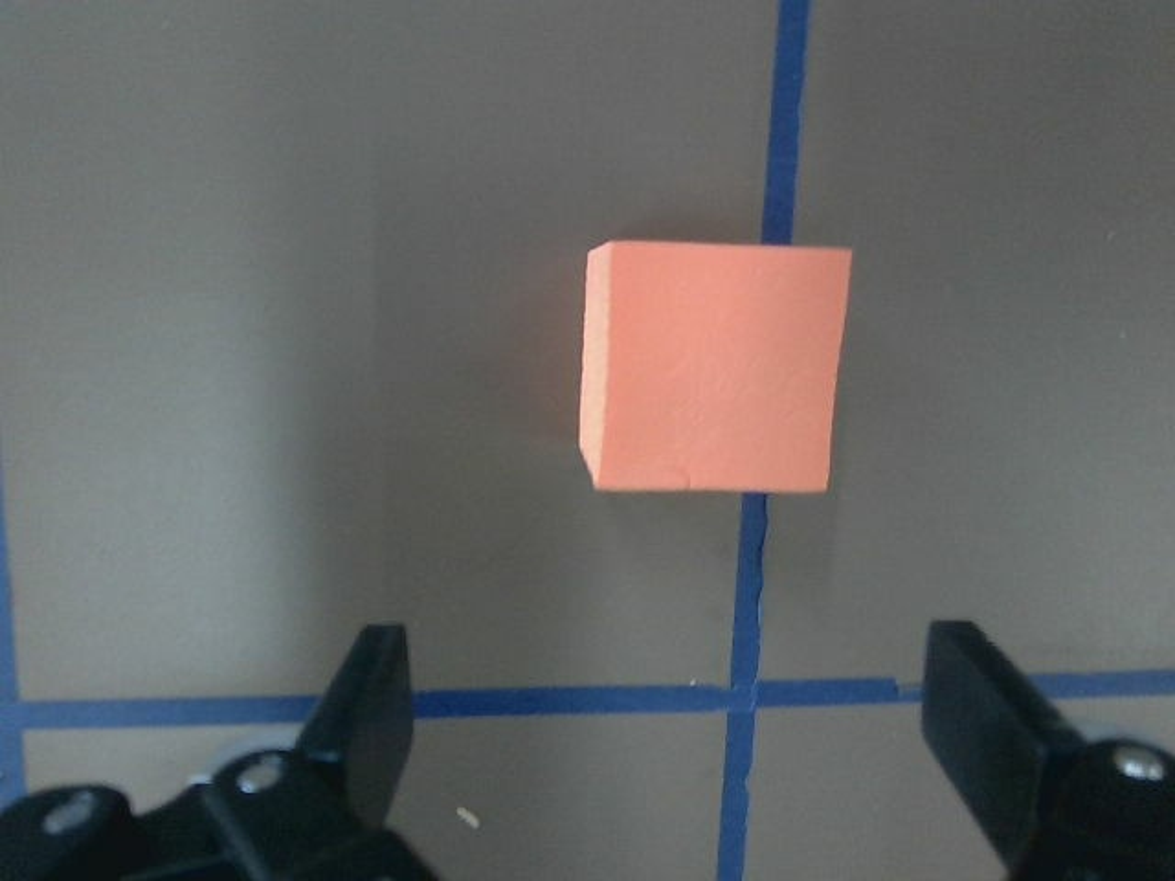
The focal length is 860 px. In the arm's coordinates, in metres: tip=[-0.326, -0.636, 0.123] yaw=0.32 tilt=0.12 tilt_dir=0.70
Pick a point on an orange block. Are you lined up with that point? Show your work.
Orange block: pixel (711, 340)
Where the gripper would land: (603, 496)
Error right in the picture ≈ 0.022 m
Error up in the picture ≈ 0.053 m
Picture right, in the arm's axes = (cos(yaw), sin(yaw)) = (cos(0.32), sin(0.32)) = (0.949, 0.315)
Picture up, in the arm's axes = (-sin(yaw), cos(yaw)) = (-0.315, 0.949)
Move = error right * picture right + error up * picture up = 0.022 * (0.949, 0.315) + 0.053 * (-0.315, 0.949) = (0.004, 0.057) m
Goal = tip + move = (-0.326, -0.636) + (0.004, 0.057) = (-0.322, -0.579) m
Distance to move = sqrt(0.004^2 + 0.057^2) = 0.057 m
Lined up (within 0.02 m)? 0.057 >= 0.02, so no
